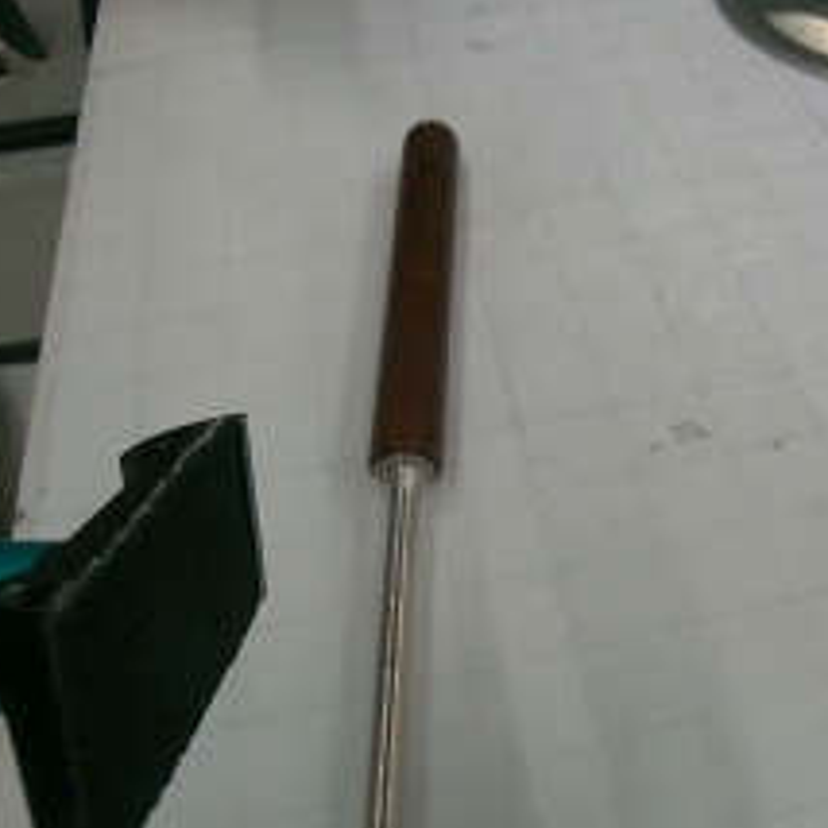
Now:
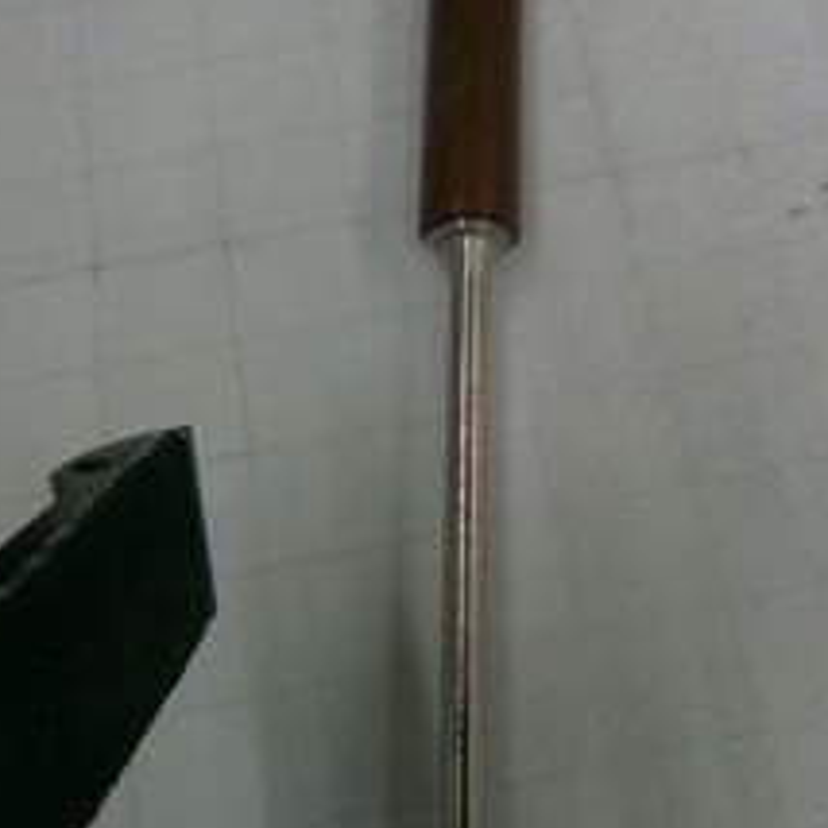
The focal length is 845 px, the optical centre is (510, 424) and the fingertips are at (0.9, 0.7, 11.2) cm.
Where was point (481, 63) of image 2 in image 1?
[417, 352]
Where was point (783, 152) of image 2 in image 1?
[643, 407]
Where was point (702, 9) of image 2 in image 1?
[582, 318]
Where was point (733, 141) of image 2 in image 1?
[605, 400]
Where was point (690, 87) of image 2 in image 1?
[574, 366]
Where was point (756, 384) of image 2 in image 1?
[625, 571]
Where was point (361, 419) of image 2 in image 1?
[320, 607]
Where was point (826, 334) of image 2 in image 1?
[678, 532]
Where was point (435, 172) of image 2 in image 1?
[381, 425]
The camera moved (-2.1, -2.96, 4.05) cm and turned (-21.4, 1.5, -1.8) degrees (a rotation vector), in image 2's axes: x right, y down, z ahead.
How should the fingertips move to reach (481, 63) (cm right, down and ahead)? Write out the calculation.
Match in image 1: (417, 352)
Lens distortion: small
Corrected for the turn = (417, 352) rotated by (21.4, -1.5, 1.8) degrees = (391, 2)
Shift in x = 391 - 481 = -90 px
Pixels from centre = 391 - 510 = -119 px
Depth = (focal length × move right - pixels from centre × move ahead) / shift = (845 × (-2.1) - (-119) × 4.05) / (-90) = (-1774.5 - (-481.95)) / (-90) = -1292.55 / (-90) = 14.4 cm
Right of the camera = (x - centre x) × depth / focal length = (481 - 510) × 14.4 / 845 = -0.5 cm
Down from the camera = (y - centre y) × depth / focal length = (63 - 424) × 14.4 / 845 = -6.2 cm
Offset = (right, down, depth) - fingertips = (-0.5, -6.2, 14.4) - (0.9, 0.7, 11.2) = (-1.4, -6.9, 3.2) cm
Between the fingers? no
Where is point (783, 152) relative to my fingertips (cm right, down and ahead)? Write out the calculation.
Match in image 1: (643, 407)
Lens distortion: small
Corrected for the turn = (643, 407) rotated by (21.4, -1.5, 1.8) degrees = (636, 78)
Shift in x = 636 - 783 = -147 px
Pixels from centre = 636 - 510 = 126 px
Depth = (focal length × move right - pixels from centre × move ahead) / shift = (845 × (-2.1) - 126 × 4.05) / (-147) = (-1774.5 - 510.3) / (-147) = -2284.8 / (-147) = 15.5 cm
Right of the camera = (x - centre x) × depth / focal length = (783 - 510) × 15.5 / 845 = 5.0 cm
Down from the camera = (y - centre y) × depth / focal length = (152 - 424) × 15.5 / 845 = -5.0 cm
Offset = (right, down, depth) - fingertips = (5.0, -5.0, 15.5) - (0.9, 0.7, 11.2) = (4.1, -5.7, 4.3) cm
Between the fingers? no
